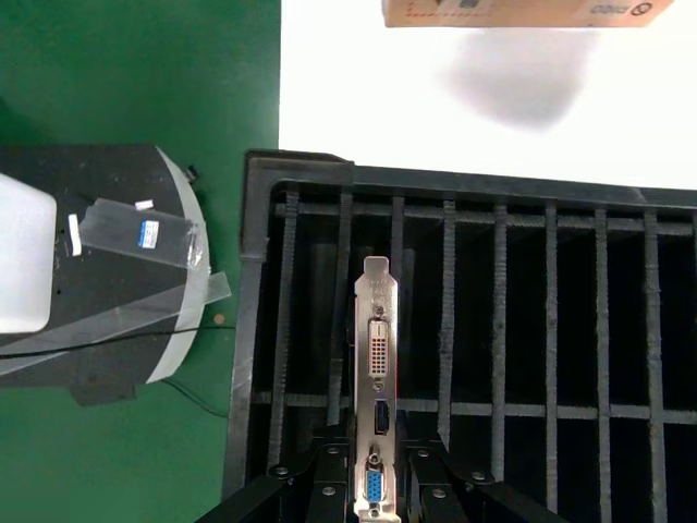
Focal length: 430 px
[INFO] distance camera to the spot at (484, 272) (centimeters): 34.9
[INFO] which nearer the spot at (168, 128) vs the spot at (288, 220): spot at (288, 220)
[INFO] depth of the spot at (274, 352) (centimeters): 30.9
[INFO] the spot at (484, 272) to the spot at (274, 352) straight line (centimeters): 17.8
[INFO] depth to the spot at (198, 438) (centimeters): 105.4
[INFO] the spot at (622, 490) range from camera (centimeters): 32.5
[INFO] distance camera to the spot at (222, 367) (centimeters): 107.0
[INFO] 3D dist the spot at (168, 128) to the spot at (198, 438) (centimeters): 81.6
